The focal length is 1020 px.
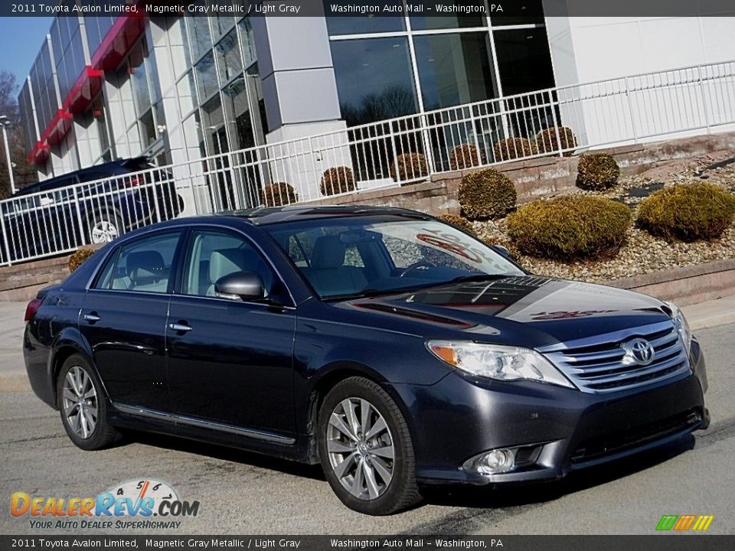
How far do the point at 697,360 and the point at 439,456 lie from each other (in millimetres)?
1590

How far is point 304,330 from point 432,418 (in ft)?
3.25

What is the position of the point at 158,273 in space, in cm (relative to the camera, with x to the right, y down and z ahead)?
(-136, -1, 667)

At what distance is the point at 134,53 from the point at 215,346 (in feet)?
94.9

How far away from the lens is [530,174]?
16219 millimetres

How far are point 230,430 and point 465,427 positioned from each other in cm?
172

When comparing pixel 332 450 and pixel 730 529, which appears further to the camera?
pixel 332 450

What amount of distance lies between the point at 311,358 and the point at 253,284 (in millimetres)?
629

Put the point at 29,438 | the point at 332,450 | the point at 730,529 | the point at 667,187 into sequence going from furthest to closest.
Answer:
the point at 667,187 → the point at 29,438 → the point at 332,450 → the point at 730,529

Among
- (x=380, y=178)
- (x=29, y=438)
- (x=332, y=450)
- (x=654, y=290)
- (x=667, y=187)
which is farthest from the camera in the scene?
(x=380, y=178)

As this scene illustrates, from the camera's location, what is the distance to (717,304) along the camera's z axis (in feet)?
36.7

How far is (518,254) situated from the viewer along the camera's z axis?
43.8 feet

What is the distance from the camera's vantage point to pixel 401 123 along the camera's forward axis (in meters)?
20.6

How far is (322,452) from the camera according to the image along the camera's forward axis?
17.5 ft

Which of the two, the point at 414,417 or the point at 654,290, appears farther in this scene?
the point at 654,290

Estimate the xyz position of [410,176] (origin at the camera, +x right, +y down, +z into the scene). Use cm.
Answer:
(73, -168, 1730)

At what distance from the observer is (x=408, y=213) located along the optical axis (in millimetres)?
6895

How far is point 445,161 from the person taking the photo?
17594 millimetres

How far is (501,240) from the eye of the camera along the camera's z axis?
557 inches

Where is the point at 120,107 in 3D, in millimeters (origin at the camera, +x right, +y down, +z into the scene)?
(-8791, -5983, 36344)

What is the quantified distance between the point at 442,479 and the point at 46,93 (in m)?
49.4

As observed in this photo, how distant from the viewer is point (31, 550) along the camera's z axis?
5.04 metres

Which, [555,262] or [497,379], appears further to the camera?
[555,262]
